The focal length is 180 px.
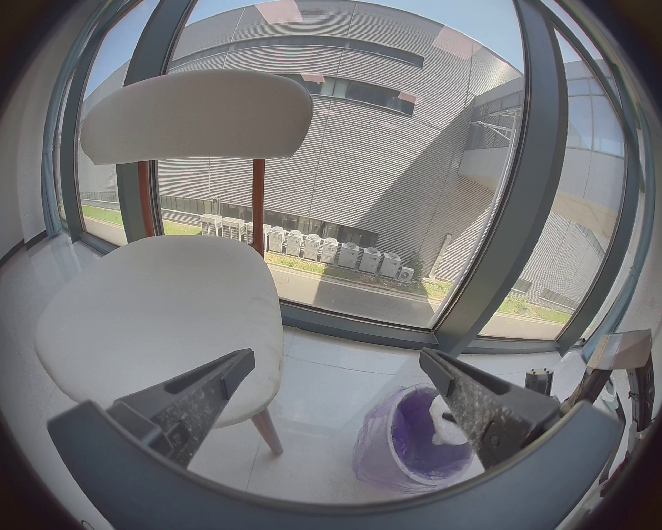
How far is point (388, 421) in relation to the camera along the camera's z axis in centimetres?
26.8

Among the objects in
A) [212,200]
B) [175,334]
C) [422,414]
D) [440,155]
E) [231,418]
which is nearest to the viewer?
[231,418]

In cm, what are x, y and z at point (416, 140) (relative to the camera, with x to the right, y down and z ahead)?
(25.4, -37.4, 43.7)

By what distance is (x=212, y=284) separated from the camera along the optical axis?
0.720 ft

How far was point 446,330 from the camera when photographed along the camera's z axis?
2.185ft

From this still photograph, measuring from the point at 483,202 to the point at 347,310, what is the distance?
67.6 centimetres

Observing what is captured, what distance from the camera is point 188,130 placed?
9.35 inches

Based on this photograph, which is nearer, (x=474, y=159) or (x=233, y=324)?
(x=233, y=324)

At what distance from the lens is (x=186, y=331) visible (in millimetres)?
151

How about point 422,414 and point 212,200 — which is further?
point 212,200

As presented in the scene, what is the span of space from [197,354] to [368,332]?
0.669 metres

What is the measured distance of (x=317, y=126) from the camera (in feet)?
1.492

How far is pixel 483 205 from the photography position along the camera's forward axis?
49.3 cm

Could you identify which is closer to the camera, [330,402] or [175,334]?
[175,334]

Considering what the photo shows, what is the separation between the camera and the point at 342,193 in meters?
0.548

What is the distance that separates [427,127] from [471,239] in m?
0.417

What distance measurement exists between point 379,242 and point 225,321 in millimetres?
539

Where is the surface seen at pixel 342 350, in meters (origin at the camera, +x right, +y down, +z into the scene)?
(0.048, 0.333, 0.669)

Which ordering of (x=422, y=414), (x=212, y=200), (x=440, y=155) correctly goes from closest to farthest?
(x=422, y=414) → (x=440, y=155) → (x=212, y=200)

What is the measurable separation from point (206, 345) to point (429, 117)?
0.710 m

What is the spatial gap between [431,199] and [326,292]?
1.705 feet

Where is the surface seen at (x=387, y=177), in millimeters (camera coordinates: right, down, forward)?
(173, -270, 506)

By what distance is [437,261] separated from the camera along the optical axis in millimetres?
614
